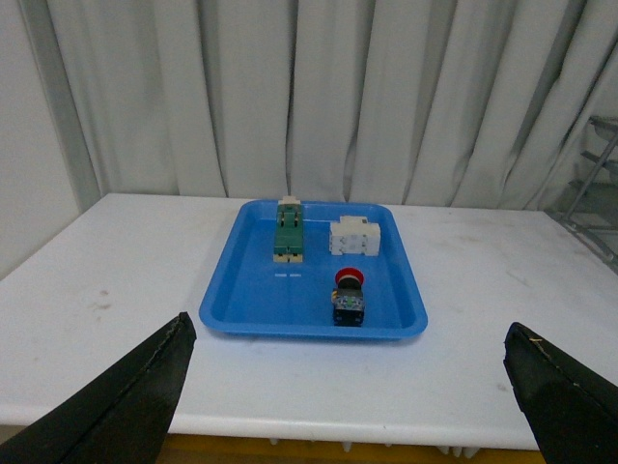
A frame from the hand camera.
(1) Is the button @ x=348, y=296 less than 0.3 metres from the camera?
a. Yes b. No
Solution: b. No
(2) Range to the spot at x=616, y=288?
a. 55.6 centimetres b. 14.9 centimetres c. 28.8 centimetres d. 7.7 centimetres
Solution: a. 55.6 centimetres
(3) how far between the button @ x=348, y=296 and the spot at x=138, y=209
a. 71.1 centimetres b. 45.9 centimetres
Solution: b. 45.9 centimetres
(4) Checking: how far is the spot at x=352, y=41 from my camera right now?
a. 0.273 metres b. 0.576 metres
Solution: b. 0.576 metres
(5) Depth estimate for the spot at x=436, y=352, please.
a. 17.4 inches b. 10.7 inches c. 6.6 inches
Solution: a. 17.4 inches
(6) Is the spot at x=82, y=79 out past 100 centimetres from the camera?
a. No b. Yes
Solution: a. No
